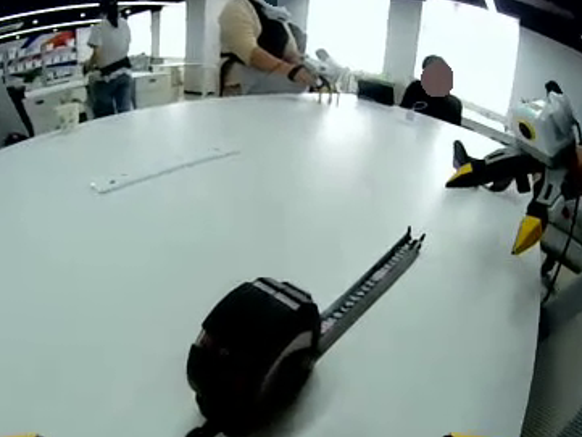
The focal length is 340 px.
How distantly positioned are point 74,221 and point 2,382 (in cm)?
26.0

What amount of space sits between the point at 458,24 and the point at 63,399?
5664 millimetres

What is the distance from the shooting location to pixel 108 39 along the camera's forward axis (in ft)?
7.03

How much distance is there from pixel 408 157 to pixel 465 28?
4.80m

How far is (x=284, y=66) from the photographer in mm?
1433

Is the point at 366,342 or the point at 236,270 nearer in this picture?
the point at 366,342

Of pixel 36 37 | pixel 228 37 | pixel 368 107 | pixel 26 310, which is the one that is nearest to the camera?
pixel 26 310

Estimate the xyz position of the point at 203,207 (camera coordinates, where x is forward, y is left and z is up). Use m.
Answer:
(0.453, 0.117, 0.017)

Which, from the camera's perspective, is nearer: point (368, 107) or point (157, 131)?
point (157, 131)

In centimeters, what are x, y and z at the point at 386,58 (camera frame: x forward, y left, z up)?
(491.6, -154.1, 259.3)

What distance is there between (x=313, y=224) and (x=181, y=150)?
0.38 meters

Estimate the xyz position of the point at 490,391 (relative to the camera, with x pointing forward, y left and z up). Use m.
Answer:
(0.232, -0.180, -0.137)

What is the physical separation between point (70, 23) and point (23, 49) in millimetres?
930

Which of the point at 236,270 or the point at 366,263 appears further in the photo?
the point at 366,263

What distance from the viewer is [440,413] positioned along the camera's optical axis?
0.696 ft

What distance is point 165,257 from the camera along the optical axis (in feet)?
1.12

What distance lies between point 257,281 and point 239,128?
762 millimetres

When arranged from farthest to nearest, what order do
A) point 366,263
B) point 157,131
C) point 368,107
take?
point 368,107
point 157,131
point 366,263

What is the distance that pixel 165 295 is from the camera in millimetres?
290

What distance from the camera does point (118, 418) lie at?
0.18 metres

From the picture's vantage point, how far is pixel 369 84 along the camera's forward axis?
2.19 m

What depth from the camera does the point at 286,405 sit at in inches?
8.14

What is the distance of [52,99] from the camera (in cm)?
227.1
